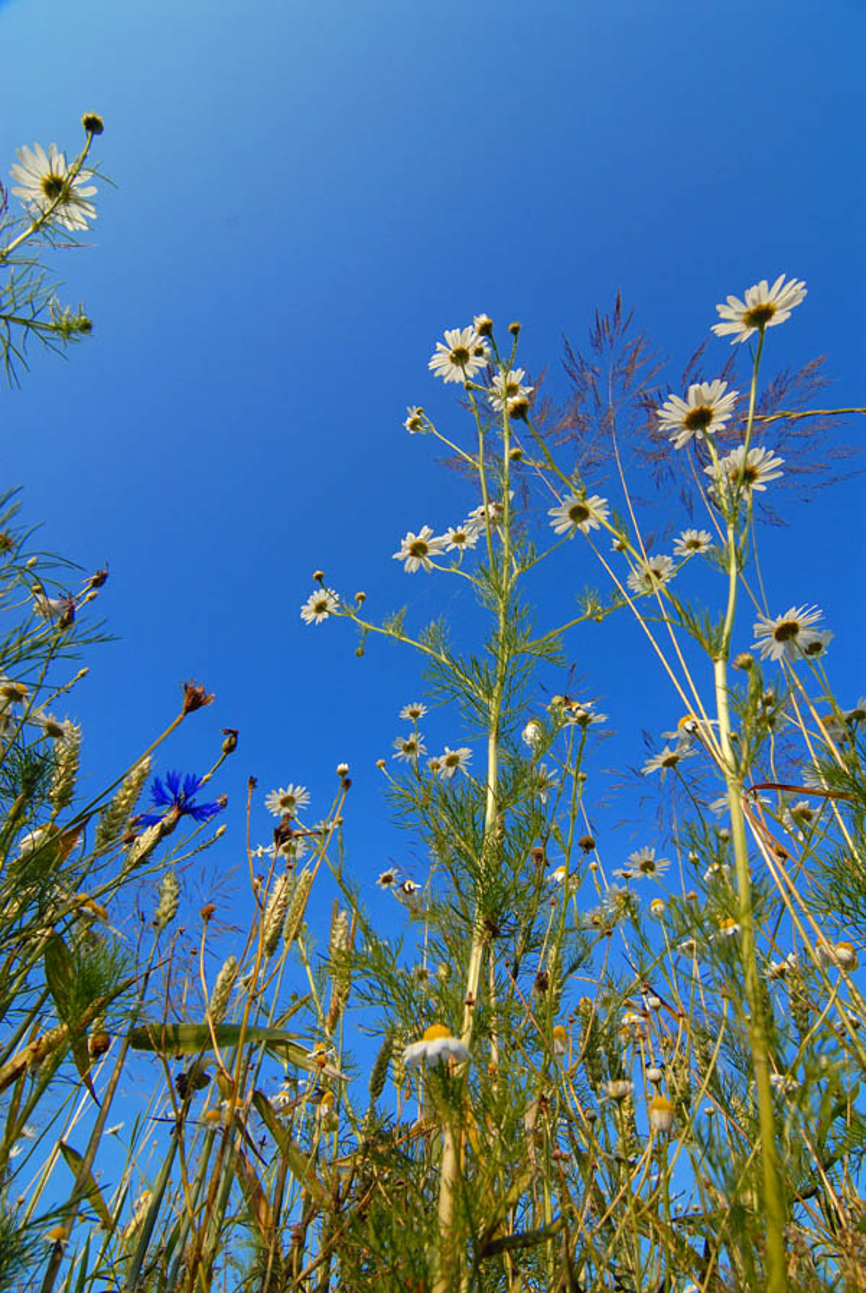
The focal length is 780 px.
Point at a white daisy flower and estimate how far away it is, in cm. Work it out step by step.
Position in the image: (759, 308)
Edges: (715, 332), (804, 285)
Span in the image = √((804 − 715)² + (332 − 285)²) = 101 px
True span ≈ 3.9 cm
Distance from the camera = focal length × true span / span in the image = 780 × 3.9 / 101 = 30.1 cm
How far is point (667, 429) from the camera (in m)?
0.329
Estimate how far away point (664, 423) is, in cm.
32.8
